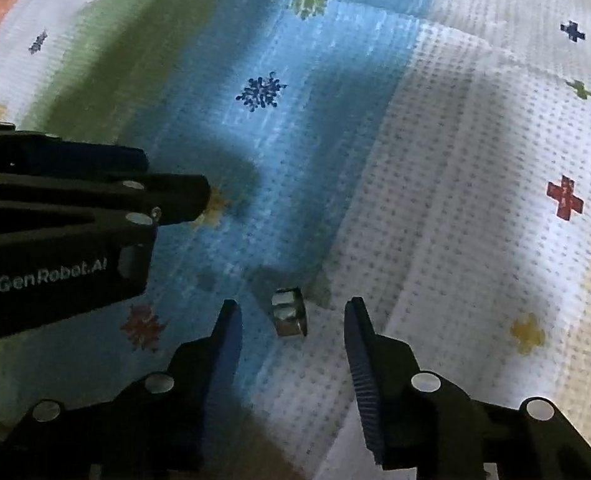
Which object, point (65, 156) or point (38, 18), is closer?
point (65, 156)

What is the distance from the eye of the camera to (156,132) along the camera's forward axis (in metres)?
0.17

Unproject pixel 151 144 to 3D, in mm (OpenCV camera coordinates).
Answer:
(-68, -45, 168)

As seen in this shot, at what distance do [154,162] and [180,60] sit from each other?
5.9cm

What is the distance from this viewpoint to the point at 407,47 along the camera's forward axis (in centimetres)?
15.9

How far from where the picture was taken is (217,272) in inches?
5.90

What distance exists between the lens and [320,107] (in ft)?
0.52

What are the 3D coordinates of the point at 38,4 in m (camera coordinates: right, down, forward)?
(-0.218, -0.193, 0.221)

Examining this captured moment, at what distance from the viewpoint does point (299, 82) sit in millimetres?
163

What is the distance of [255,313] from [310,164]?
0.06m

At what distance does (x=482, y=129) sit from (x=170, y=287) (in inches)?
5.74

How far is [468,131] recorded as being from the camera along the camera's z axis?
0.14m

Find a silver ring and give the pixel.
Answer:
(289, 312)

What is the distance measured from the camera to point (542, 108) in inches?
5.53

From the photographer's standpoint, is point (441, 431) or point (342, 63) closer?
point (441, 431)

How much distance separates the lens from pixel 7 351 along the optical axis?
14.8 centimetres

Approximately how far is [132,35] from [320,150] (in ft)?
0.46

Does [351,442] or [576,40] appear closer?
[351,442]
